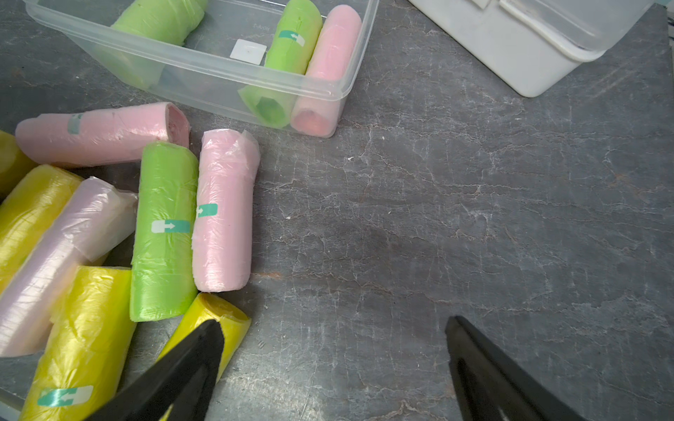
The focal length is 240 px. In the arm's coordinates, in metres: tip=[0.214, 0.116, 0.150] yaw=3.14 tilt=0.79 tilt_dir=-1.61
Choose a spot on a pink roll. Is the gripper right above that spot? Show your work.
Pink roll: at (94, 138)
Spot straight below the gripper: (327, 310)
Gap right in the picture ≈ -0.225 m
Gap up in the picture ≈ 0.143 m
Picture right, in the arm's axes = (cos(yaw), sin(yaw)) = (cos(3.14), sin(3.14)) = (-1.000, 0.002)
Picture up, in the arm's axes = (-sin(yaw), cos(yaw)) = (-0.002, -1.000)
Move = gap right × picture right + gap up × picture up = -0.225 × (-1.000, 0.002) + 0.143 × (-0.002, -1.000) = (0.225, -0.143) m
Target = tip + move = (0.214, 0.116) + (0.225, -0.143) = (0.439, -0.027) m
Length of the move = √(0.225² + (-0.143)²) = 0.267 m
Lined up (within 0.02 m)? 0.267 ≥ 0.02, so no
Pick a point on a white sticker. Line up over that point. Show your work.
White sticker: at (249, 51)
Spot straight below the gripper: (327, 310)
Gap right in the picture ≈ -0.107 m
Gap up in the picture ≈ 0.293 m
Picture right, in the arm's axes = (cos(yaw), sin(yaw)) = (cos(3.14), sin(3.14)) = (-1.000, 0.002)
Picture up, in the arm's axes = (-sin(yaw), cos(yaw)) = (-0.002, -1.000)
Move = gap right × picture right + gap up × picture up = -0.107 × (-1.000, 0.002) + 0.293 × (-0.002, -1.000) = (0.106, -0.293) m
Target = tip + move = (0.214, 0.116) + (0.106, -0.293) = (0.320, -0.177) m
Length of the move = √(0.106² + (-0.293)²) = 0.312 m
Lined up already (within 0.02 m)? 0.312 ≥ 0.02, so no
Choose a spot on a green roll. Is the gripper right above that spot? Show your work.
Green roll: at (162, 281)
Spot straight below the gripper: (327, 310)
Gap right in the picture ≈ -0.137 m
Gap up in the picture ≈ 0.022 m
Picture right, in the arm's axes = (cos(yaw), sin(yaw)) = (cos(3.14), sin(3.14)) = (-1.000, 0.002)
Picture up, in the arm's axes = (-sin(yaw), cos(yaw)) = (-0.002, -1.000)
Move = gap right × picture right + gap up × picture up = -0.137 × (-1.000, 0.002) + 0.022 × (-0.002, -1.000) = (0.137, -0.022) m
Target = tip + move = (0.214, 0.116) + (0.137, -0.022) = (0.351, 0.094) m
Length of the move = √(0.137² + (-0.022)²) = 0.139 m
Lined up (within 0.02 m)? 0.139 ≥ 0.02, so no
